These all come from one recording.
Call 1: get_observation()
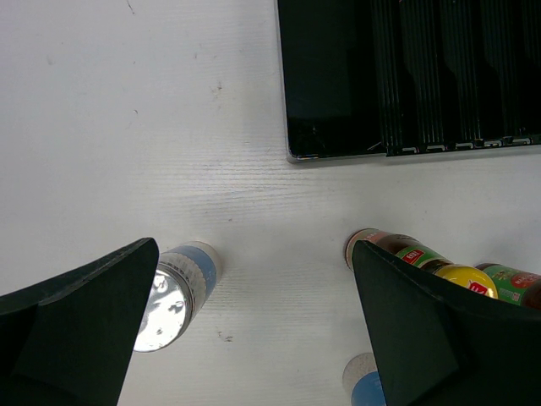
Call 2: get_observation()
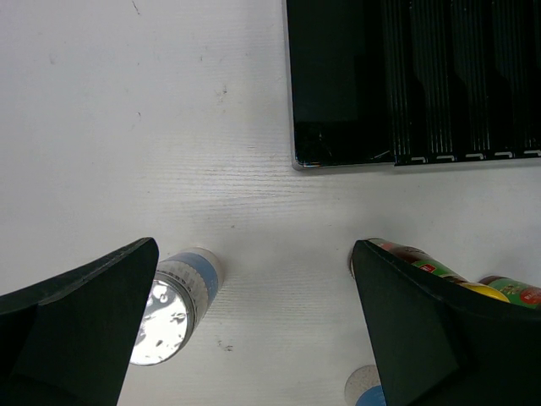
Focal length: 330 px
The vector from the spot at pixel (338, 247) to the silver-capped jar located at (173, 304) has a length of 7.8 inches.
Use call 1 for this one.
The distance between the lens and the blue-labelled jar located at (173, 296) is 8.4 inches.
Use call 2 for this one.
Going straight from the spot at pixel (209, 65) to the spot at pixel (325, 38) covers 4.9 inches.
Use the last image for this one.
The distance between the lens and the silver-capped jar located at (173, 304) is 8.1 inches.
